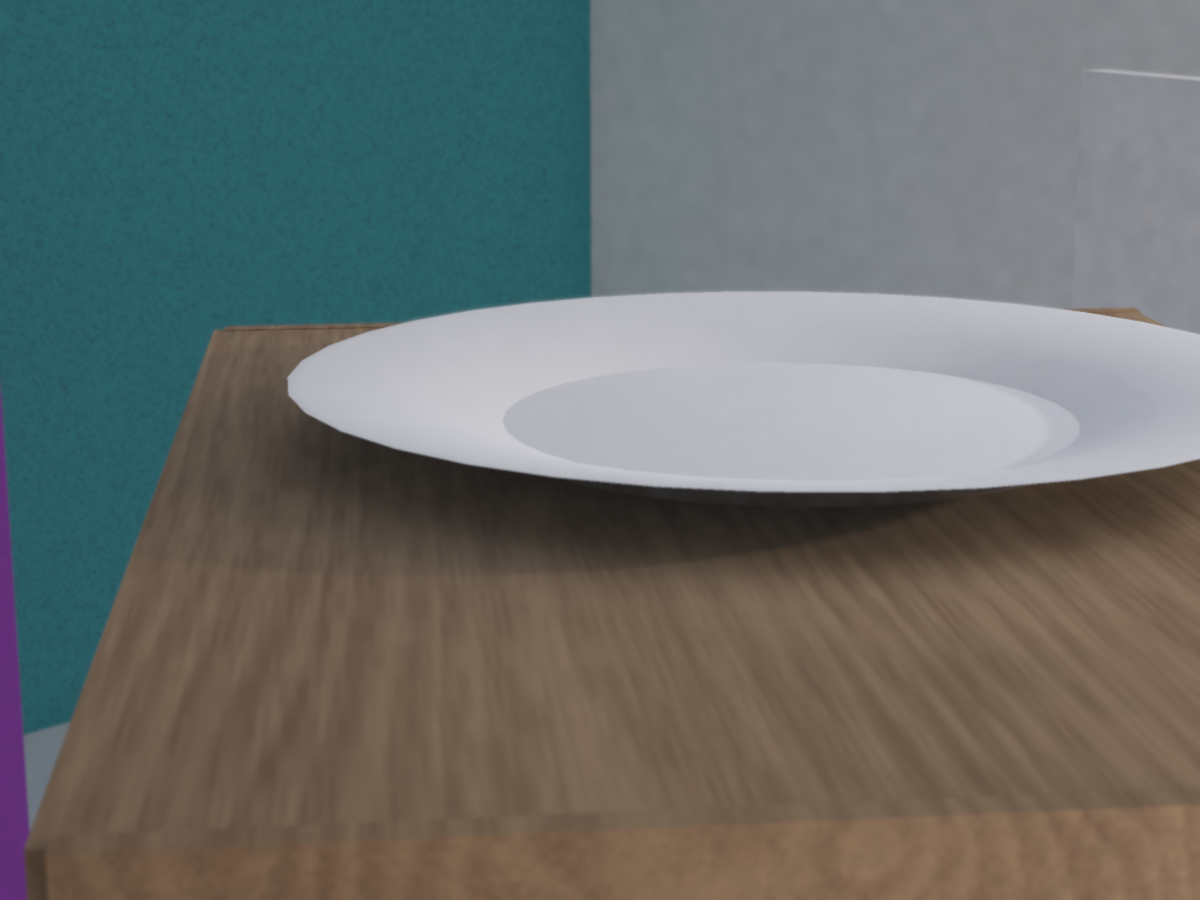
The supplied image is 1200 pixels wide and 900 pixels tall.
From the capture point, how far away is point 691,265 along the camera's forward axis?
4.38 metres

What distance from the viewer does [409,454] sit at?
0.56m

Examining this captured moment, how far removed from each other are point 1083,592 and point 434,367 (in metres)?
0.22

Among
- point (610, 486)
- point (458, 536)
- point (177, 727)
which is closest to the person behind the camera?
point (177, 727)

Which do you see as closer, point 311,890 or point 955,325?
point 311,890

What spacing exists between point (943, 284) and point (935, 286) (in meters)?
0.02

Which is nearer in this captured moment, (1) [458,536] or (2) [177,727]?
(2) [177,727]

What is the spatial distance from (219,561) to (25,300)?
331.5 centimetres

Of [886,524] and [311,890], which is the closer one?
[311,890]

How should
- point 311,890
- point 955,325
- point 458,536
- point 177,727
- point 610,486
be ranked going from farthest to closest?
point 955,325 > point 610,486 > point 458,536 > point 177,727 > point 311,890

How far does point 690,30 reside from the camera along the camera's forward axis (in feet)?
14.06

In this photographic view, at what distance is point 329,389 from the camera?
559mm

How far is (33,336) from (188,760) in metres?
3.44

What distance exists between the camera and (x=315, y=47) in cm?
399.4

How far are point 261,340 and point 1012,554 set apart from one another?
0.31 m

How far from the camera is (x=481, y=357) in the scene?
62.2 centimetres

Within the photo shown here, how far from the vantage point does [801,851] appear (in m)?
0.33

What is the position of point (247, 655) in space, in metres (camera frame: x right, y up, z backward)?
(-0.063, -0.037, -0.403)

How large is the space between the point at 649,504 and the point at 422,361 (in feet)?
0.40

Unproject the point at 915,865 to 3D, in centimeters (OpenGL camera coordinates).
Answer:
(4.6, -6.0, -33.0)

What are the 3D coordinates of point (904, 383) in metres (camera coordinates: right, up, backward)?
(0.083, 0.018, -0.618)

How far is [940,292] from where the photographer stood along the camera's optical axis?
3978mm

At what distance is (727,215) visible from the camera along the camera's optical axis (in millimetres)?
4297
